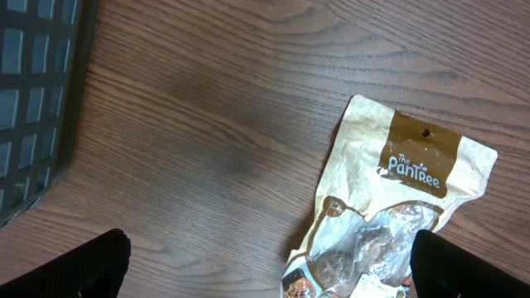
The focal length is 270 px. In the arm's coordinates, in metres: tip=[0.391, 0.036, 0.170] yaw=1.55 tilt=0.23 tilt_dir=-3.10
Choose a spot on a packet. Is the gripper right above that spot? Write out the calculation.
Packet: pixel (407, 170)
Where the gripper would land: (267, 144)
Offset right in the picture ≈ 0.129 m
Offset up in the picture ≈ -0.017 m
Picture right, in the arm's axes = (cos(yaw), sin(yaw)) = (cos(1.55), sin(1.55)) = (0.021, 1.000)
Picture up, in the arm's axes = (-sin(yaw), cos(yaw)) = (-1.000, 0.021)
Move = offset right · picture right + offset up · picture up = 0.129 · (0.021, 1.000) + (-0.017) · (-1.000, 0.021) = (0.020, 0.129) m
Target = tip + move = (0.391, 0.036) + (0.020, 0.129) = (0.411, 0.165) m
Distance to move = √(0.020² + 0.129²) = 0.131 m
Lined up (within 0.02 m)? 0.131 ≥ 0.02, so no
